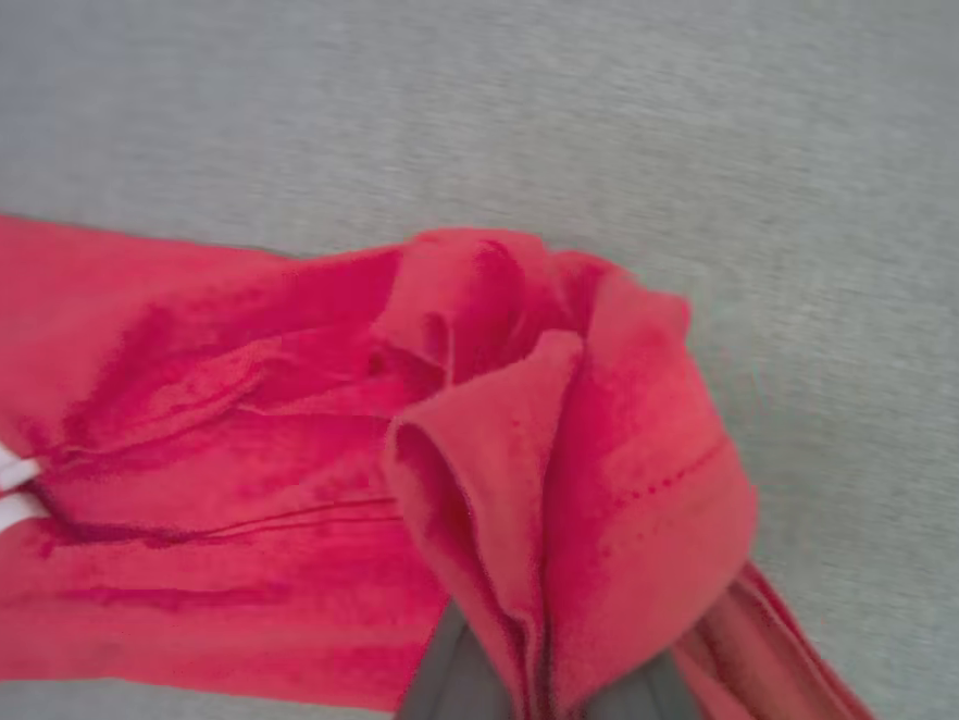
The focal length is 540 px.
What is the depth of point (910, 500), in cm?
15.8
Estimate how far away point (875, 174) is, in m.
0.170
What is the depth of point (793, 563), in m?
0.158
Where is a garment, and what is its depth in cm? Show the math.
Location: (207, 450)
Edge pixels: (367, 706), (393, 246)
Apparent span = sqrt((393 - 367)^2 + (706 - 246)^2) = 461 px
Real span ≈ 12.9 cm
Distance from the camera = focal length * real span / apparent span = 540 * 12.9 / 461 = 15.1 cm
